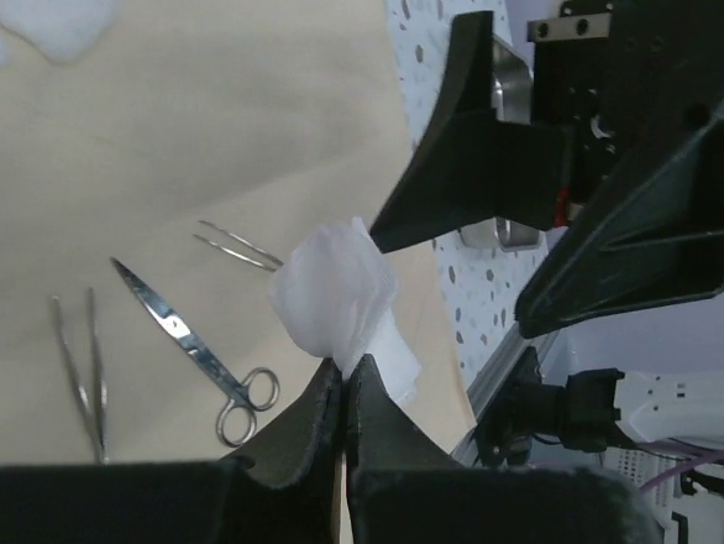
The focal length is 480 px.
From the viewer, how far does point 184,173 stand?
0.898 ft

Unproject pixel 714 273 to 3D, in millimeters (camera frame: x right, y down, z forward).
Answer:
(123, 1, 163)

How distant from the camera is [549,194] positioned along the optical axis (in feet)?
0.724

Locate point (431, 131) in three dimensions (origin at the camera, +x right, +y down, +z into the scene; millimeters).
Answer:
(33, -66, 225)

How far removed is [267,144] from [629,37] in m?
0.218

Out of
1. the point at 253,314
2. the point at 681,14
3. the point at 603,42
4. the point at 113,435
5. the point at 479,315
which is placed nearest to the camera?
the point at 681,14

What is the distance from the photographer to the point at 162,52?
26.5 cm

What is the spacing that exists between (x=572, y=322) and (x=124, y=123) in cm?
23.0

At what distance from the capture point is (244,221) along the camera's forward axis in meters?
0.304

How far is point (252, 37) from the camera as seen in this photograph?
0.313m

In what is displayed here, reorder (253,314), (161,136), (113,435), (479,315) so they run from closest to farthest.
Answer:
(113,435)
(161,136)
(253,314)
(479,315)

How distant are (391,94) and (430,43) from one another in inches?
4.53

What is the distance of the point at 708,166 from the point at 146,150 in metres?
0.251

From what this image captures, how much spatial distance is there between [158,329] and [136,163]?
87mm

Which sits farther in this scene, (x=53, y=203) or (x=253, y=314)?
(x=253, y=314)

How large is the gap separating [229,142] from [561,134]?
0.192 m

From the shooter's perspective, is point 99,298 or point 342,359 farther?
point 99,298

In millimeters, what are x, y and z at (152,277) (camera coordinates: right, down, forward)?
(-110, 3, 257)

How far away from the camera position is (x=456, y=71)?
22.5 cm

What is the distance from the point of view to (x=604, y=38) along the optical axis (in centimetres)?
18.6

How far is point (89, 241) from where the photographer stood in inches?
9.18

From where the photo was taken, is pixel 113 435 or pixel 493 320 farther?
pixel 493 320

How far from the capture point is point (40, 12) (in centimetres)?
21.2
